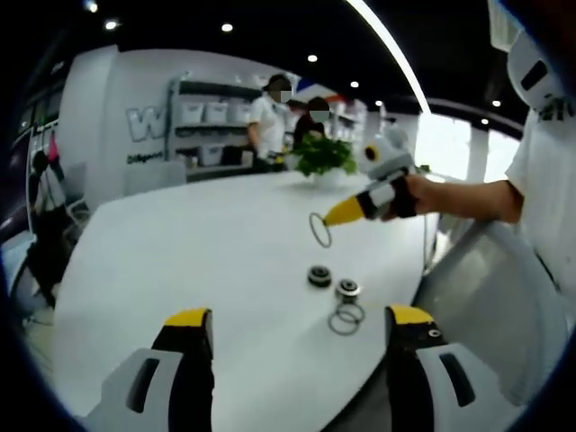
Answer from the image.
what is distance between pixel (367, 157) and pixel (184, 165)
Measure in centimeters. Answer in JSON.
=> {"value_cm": 117.6}
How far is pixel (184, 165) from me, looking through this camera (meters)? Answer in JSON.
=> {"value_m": 1.062}
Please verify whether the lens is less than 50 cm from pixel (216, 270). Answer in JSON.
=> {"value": true}
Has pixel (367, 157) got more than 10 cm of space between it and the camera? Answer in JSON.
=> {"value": true}
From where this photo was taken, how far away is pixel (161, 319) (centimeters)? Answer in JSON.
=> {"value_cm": 20.2}
